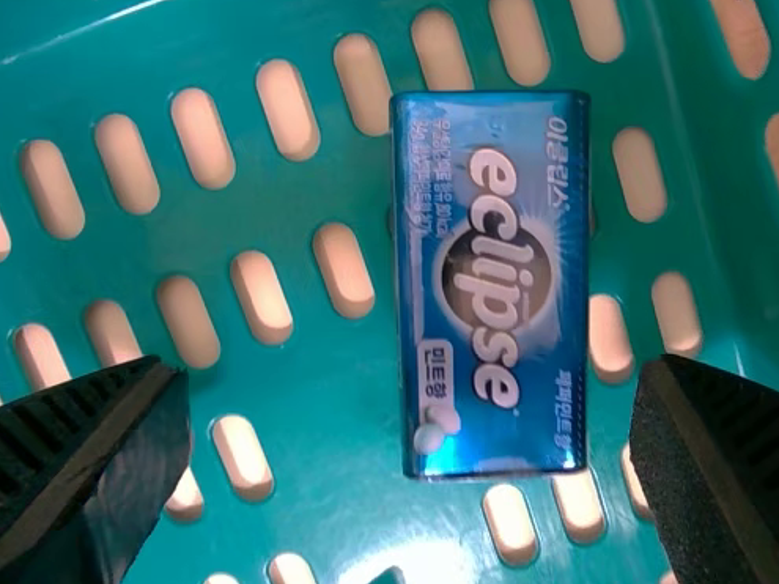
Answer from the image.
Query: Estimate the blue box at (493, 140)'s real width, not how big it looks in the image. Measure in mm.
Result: 36 mm
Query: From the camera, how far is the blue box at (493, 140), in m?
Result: 0.11 m
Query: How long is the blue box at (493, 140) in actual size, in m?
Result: 0.07 m
